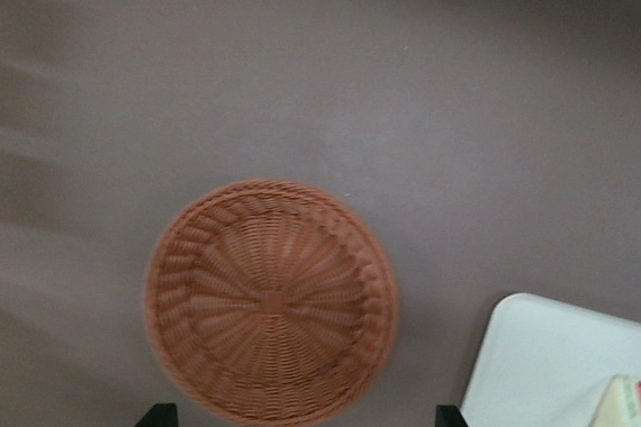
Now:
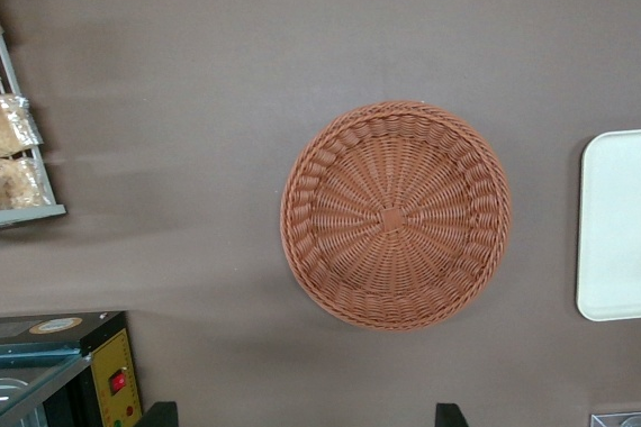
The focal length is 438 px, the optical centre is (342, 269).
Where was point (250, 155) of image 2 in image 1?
[153, 184]
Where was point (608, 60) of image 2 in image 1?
[548, 222]
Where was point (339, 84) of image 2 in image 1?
[267, 147]
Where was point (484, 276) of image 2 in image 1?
[346, 398]
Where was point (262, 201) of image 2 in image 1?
[150, 235]
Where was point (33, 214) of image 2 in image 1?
out of view
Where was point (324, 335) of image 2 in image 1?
[169, 396]
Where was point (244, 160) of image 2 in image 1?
[146, 187]
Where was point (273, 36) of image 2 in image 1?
[217, 76]
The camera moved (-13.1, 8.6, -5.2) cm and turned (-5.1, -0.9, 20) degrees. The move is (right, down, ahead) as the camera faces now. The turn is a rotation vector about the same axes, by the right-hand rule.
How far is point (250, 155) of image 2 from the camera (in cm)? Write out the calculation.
Same point in image 1: (153, 184)
Lens distortion: small
Without the rotation = (153, 184) rotated by (5.1, 0.9, -20) degrees = (134, 214)
Shift in x = 134 - 250 = -116 px
Pixels from centre = 134 - 342 = -208 px
Depth = (focal length * move right - pixels from centre * move ahead) / shift = (438 * (-13.1) - (-208) * (-5.2)) / (-116) = (-5737.8 - 1081.6) / (-116) = -6819.4 / (-116) = 58.8 cm
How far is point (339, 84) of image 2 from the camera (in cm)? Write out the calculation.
Same point in image 1: (267, 147)
Lens distortion: small
Without the rotation = (267, 147) rotated by (5.1, 0.9, -20) degrees = (227, 138)
Shift in x = 227 - 339 = -112 px
Pixels from centre = 227 - 342 = -115 px
Depth = (focal length * move right - pixels from centre * move ahead) / shift = (438 * (-13.1) - (-115) * (-5.2)) / (-112) = (-5737.8 - 598) / (-112) = -6335.8 / (-112) = 56.6 cm
